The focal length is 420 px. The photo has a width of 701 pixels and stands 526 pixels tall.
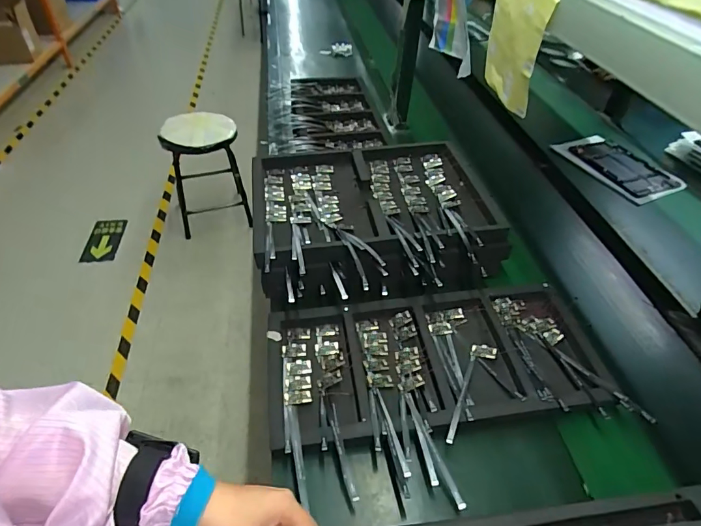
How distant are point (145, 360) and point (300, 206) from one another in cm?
109.3

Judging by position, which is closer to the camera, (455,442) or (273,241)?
(455,442)

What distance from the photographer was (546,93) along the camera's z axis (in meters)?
1.398

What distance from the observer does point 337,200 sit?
32.44 inches

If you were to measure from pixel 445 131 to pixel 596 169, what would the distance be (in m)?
0.424

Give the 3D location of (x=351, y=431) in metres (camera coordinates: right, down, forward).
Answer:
(0.001, 0.221, 0.552)

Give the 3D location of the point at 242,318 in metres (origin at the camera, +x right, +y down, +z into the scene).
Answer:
(-0.408, 0.207, 1.594)

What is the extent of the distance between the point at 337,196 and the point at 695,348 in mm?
684

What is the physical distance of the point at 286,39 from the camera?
5.910ft

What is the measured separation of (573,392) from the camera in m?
0.594

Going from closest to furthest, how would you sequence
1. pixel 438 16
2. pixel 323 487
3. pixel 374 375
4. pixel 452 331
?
1. pixel 323 487
2. pixel 374 375
3. pixel 452 331
4. pixel 438 16

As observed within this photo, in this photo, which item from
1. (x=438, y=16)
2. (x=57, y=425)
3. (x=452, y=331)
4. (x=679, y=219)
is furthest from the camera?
(x=438, y=16)

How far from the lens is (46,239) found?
1995 mm

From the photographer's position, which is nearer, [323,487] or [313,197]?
[323,487]

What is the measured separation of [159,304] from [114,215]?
1.888 ft

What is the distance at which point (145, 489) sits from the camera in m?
0.329

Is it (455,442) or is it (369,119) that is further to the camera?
(369,119)

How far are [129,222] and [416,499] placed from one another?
1917mm

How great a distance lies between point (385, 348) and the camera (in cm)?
67.1

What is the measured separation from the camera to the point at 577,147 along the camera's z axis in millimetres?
1232

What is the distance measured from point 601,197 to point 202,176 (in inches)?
65.45

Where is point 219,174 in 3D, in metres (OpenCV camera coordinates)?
(-0.619, -0.422, 2.007)

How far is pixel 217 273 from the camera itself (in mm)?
1765
